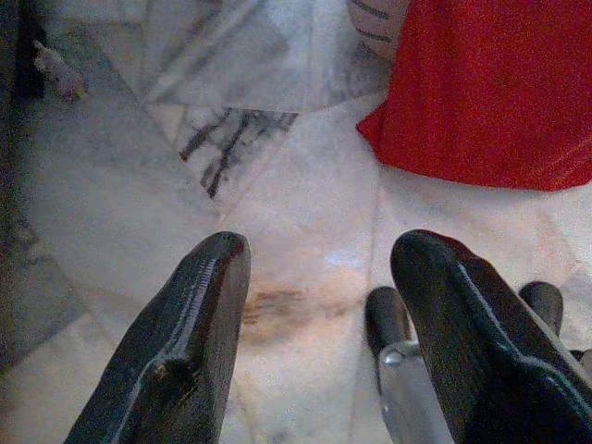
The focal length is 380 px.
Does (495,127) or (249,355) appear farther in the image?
(249,355)

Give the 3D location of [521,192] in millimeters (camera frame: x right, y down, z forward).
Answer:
(368, -45, 617)

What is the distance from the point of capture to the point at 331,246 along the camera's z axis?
63.3 centimetres

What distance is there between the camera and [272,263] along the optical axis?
2.085 feet

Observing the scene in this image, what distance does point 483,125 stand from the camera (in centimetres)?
46.9

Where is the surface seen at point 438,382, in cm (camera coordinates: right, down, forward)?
(3.0, 3.5, 7.9)

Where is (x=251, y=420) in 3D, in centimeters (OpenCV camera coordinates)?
(-8.2, 33.9, 62.8)

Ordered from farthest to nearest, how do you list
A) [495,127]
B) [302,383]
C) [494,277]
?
1. [302,383]
2. [495,127]
3. [494,277]

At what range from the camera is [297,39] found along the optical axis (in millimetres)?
651

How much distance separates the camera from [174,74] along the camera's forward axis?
656 millimetres

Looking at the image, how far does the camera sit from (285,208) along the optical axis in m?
0.639

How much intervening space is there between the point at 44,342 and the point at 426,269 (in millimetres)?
770

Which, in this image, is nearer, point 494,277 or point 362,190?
point 494,277

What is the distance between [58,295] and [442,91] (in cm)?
69.2

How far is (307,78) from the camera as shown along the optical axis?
0.647 m

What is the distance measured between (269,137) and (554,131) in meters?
0.413

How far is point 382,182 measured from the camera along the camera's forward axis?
63.3cm

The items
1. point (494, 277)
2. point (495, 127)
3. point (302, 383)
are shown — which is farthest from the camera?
point (302, 383)

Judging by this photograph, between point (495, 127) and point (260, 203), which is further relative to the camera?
point (260, 203)

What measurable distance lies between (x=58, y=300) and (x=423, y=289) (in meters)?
0.735

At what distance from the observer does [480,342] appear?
0.062 metres

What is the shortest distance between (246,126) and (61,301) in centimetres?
44.7
